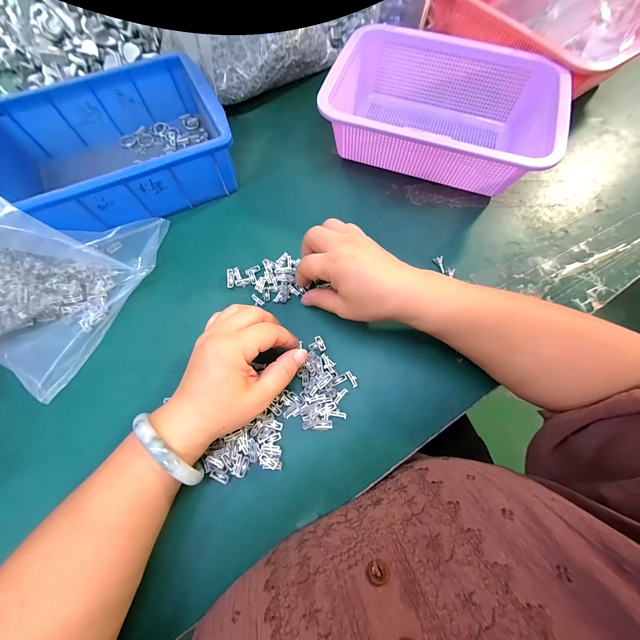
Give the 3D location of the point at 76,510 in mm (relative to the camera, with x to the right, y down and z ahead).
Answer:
(-156, 122, 174)

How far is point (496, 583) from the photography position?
0.151m

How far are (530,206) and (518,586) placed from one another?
0.381m

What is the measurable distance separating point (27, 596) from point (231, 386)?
152mm

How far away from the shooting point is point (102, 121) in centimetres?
35.2

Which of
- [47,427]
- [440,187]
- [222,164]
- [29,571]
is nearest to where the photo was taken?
[29,571]

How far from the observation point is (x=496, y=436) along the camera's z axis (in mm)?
448

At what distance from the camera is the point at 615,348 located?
21.4cm

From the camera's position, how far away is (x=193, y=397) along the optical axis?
197mm

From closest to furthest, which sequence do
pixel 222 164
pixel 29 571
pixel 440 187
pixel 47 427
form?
1. pixel 29 571
2. pixel 47 427
3. pixel 222 164
4. pixel 440 187

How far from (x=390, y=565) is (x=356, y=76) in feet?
1.686

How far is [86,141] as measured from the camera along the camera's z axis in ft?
1.182

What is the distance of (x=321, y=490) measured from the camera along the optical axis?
0.231 meters

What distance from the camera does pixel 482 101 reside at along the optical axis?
0.376 metres

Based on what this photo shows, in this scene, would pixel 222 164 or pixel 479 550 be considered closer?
pixel 479 550

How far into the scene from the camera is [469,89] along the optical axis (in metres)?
0.373

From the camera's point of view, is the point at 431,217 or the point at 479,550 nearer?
the point at 479,550

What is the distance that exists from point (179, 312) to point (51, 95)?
0.976 feet

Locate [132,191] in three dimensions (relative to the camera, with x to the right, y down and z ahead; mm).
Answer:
(-199, -137, 289)

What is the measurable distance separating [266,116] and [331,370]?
38.8 cm

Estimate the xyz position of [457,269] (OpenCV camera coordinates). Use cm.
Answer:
(15.8, -5.8, 31.2)

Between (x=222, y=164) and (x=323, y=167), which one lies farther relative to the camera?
(x=323, y=167)

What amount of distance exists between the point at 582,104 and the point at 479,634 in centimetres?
61.5
